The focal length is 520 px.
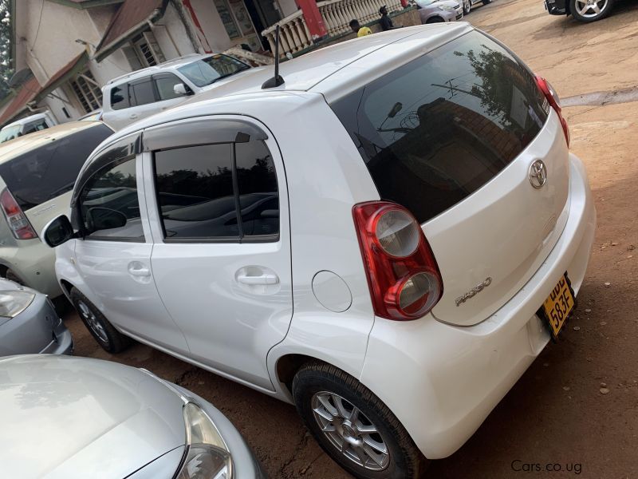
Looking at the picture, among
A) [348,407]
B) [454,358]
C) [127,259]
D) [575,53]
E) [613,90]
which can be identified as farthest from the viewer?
[575,53]

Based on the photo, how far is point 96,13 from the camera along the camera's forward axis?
17.1 m

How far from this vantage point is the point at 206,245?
238cm

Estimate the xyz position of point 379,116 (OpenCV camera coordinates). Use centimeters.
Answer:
(22, -46, 193)

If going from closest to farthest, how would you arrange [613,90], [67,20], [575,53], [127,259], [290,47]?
[127,259] → [613,90] → [575,53] → [290,47] → [67,20]

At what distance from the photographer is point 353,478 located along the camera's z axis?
2.35 meters

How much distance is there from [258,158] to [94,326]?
2.81 metres

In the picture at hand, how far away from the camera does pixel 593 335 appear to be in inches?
106

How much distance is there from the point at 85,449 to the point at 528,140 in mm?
2066

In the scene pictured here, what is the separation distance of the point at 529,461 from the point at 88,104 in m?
22.7

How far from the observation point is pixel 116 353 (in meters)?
4.16

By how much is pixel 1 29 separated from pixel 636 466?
48536 millimetres

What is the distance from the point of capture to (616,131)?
4.88 m

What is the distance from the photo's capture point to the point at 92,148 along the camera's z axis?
549cm

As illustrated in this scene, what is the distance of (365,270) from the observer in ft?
5.86

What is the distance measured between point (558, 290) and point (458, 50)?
1.15 metres

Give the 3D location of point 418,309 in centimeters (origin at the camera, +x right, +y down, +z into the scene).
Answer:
(34, 24, 178)

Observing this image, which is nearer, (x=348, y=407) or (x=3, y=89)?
(x=348, y=407)

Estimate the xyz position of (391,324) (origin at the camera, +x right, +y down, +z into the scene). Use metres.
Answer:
(0.25, 0.29, 1.79)

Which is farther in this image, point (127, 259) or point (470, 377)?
point (127, 259)

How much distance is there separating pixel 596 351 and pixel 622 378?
0.22m

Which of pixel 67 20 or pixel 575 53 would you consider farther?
pixel 67 20

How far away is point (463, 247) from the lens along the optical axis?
185 cm
